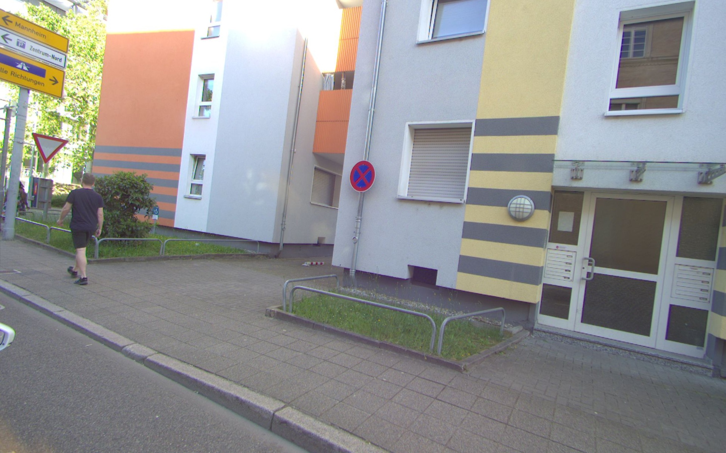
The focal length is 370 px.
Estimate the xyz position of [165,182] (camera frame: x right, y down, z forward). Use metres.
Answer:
(-7.53, -1.98, 14.07)

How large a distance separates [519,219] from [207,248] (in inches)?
342

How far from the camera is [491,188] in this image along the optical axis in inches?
241

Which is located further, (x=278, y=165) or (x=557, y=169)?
(x=278, y=165)

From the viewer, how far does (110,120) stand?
51.1 ft

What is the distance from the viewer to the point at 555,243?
6.03 meters

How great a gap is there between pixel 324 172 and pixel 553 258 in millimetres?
10254

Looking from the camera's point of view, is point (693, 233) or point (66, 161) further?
point (66, 161)

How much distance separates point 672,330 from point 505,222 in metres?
2.63

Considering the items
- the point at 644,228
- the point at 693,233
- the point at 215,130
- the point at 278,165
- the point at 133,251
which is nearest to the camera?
the point at 693,233

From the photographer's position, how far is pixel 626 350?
5.20 meters

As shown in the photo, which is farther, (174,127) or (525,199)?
(174,127)

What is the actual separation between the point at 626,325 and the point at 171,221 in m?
14.0

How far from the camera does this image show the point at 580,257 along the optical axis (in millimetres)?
5816

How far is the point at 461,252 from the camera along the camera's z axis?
630 centimetres

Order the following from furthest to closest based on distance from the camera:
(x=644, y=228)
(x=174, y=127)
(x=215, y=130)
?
(x=174, y=127), (x=215, y=130), (x=644, y=228)

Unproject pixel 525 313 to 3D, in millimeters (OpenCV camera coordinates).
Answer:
(2540, 1173, 5906)

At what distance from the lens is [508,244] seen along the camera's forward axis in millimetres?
5903

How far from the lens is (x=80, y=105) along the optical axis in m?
32.2

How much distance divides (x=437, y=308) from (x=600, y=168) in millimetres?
3234

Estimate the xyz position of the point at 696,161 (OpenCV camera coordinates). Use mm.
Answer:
(4318, -946, 4853)

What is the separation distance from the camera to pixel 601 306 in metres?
5.69

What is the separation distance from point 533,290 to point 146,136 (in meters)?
14.9
